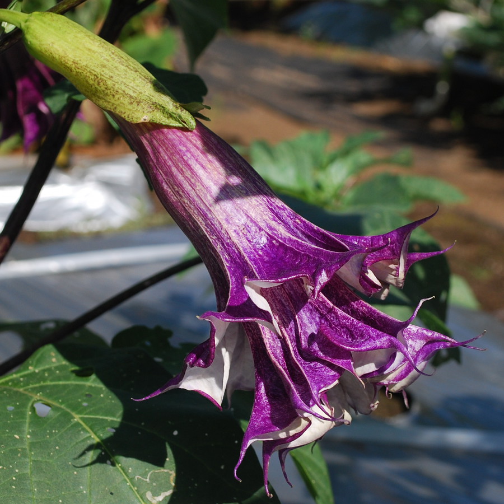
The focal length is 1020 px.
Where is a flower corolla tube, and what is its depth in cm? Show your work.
Pixel: (281, 297)
Edge pixels: (150, 123), (365, 411)
Span in pixels = sqrt((365 - 150)^2 + (411 - 123)^2) = 359 px
True span ≈ 12.2 cm
Distance = focal length * true span / span in pixels = 1020 * 12.2 / 359 = 34.7 cm
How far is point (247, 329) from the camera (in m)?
0.343
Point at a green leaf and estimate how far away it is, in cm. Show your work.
Pixel: (400, 192)
Edge pixels: (344, 195), (458, 190)
Span in pixels = sqrt((458 - 344)^2 + (195 - 190)^2) = 114 px
True span ≈ 7.9 cm
Distance = focal length * true span / span in pixels = 1020 * 7.9 / 114 = 70.7 cm
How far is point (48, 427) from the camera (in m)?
0.391
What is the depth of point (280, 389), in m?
0.341
